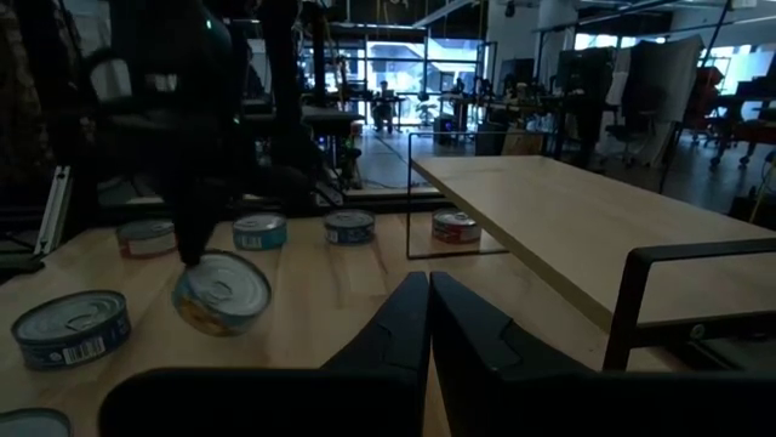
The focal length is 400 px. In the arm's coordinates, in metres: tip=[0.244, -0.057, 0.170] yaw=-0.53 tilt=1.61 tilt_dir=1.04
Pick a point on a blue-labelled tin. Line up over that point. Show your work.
Blue-labelled tin: pixel (70, 329)
Going straight down, the gripper lands: below the picture
Error right in the picture ~ -0.296 m
Error up in the picture ~ 0.200 m
Picture right, in the arm's axes = (cos(yaw), sin(yaw)) = (cos(-0.53), sin(-0.53)) = (0.863, -0.506)
Picture up, in the arm's axes = (-sin(yaw), cos(yaw)) = (0.506, 0.863)
Move = error right * picture right + error up * picture up = -0.296 * (0.863, -0.506) + 0.200 * (0.506, 0.863) = (-0.154, 0.322) m
New position = tip + move = (0.244, -0.057) + (-0.154, 0.322) = (0.090, 0.265) m
Length of the move = sqrt((-0.154)**2 + 0.322**2) = 0.357 m
Lined up before the move (within 0.02 m)? 0.357 >= 0.02, so no
